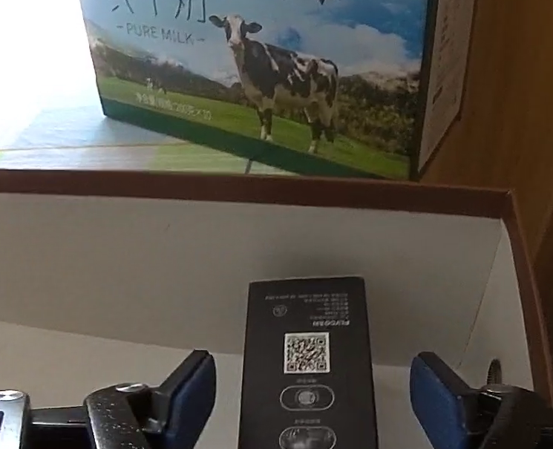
The distance between the lens and the black Flyco box @ (306, 384) is 18.0 cm.
Between the spot at (276, 393) and the spot at (231, 208), the distance is 7.1 cm.
Relative to the camera, the spot at (376, 60) sits at a depth of 30.2 cm.
The vector from the black Flyco box @ (306, 384) to the spot at (462, 305) has a length of 8.4 cm.
The spot at (276, 393) and the spot at (231, 208) differ in depth, and the closer of them is the spot at (276, 393).
The camera's distance to the spot at (292, 213) comes out to 20.6 cm.
In this image, the depth of the spot at (462, 305) is roughly 22.4 cm.
